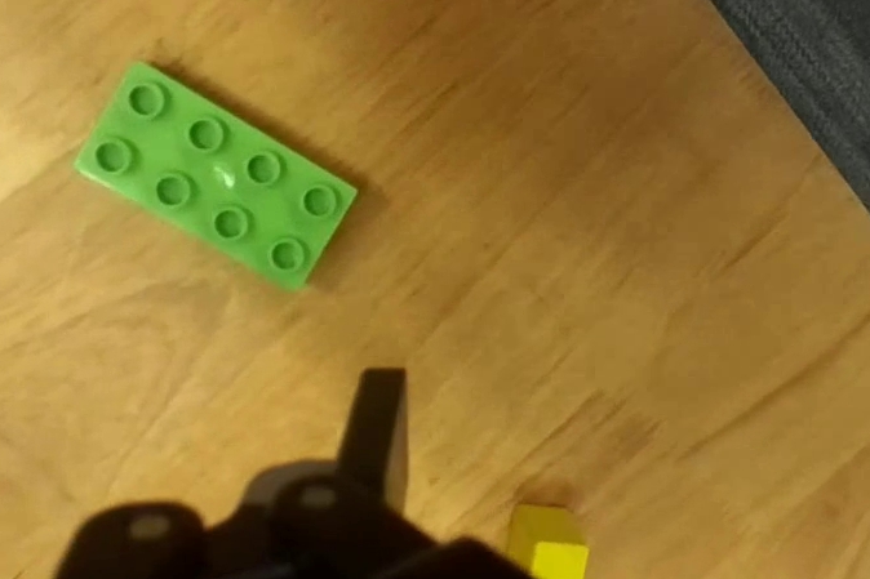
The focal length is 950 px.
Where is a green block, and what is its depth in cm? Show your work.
Location: (174, 152)
Edges: (103, 112), (327, 243)
Span in pixels = √((327 - 103)² + (243 - 112)²) = 259 px
Real span ≈ 6.2 cm
Distance from the camera = focal length × real span / span in pixels = 950 × 6.2 / 259 = 22.7 cm
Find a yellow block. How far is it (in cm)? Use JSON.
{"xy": [547, 548], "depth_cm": 25.5}
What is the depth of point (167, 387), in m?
0.261
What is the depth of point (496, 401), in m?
0.277
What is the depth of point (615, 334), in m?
0.279
